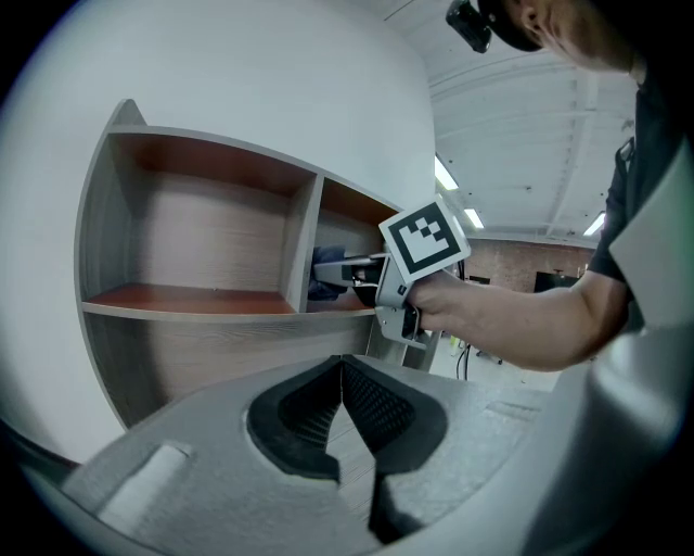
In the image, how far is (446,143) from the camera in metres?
1.665

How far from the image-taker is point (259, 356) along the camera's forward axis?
32.6cm

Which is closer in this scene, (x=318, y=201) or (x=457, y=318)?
(x=457, y=318)

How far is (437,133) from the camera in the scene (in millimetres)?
1529

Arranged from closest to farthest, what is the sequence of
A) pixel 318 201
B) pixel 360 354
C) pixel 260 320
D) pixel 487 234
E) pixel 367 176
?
pixel 260 320 < pixel 318 201 < pixel 367 176 < pixel 360 354 < pixel 487 234

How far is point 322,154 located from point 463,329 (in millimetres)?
447

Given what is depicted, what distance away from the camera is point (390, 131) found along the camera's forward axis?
47.2 centimetres

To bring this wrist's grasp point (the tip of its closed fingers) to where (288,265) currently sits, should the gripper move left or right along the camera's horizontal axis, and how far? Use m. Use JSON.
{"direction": "left", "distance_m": 0.106}

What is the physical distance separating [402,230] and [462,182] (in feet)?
11.418

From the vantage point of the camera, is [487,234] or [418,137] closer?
[418,137]

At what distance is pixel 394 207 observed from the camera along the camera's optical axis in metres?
0.318

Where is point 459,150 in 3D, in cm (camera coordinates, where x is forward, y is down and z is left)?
(169.4, -175.0, -159.3)

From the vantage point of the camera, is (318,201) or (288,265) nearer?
(318,201)

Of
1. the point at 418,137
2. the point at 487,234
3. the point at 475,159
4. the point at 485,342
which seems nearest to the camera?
the point at 485,342

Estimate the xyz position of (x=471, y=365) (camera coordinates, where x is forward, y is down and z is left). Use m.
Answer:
(1.843, 1.305, -1.805)

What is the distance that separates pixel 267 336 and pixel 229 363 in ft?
0.348

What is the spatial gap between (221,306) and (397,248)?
0.771 feet

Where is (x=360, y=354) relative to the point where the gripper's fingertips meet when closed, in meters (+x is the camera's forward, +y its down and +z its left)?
(0.409, 0.216, -0.042)

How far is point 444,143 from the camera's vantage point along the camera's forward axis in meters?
1.676

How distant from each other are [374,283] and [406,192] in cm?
51.8

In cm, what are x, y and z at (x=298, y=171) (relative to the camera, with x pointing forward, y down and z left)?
(20.9, -15.0, 6.8)

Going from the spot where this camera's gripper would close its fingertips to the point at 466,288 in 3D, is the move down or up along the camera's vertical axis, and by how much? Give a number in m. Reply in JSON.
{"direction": "up", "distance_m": 0.039}

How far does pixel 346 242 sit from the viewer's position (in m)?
0.429

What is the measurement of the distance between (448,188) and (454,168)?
1.735 ft

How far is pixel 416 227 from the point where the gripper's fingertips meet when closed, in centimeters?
11.7

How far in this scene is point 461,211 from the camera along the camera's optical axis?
337.5 centimetres

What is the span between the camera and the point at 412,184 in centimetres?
57.3
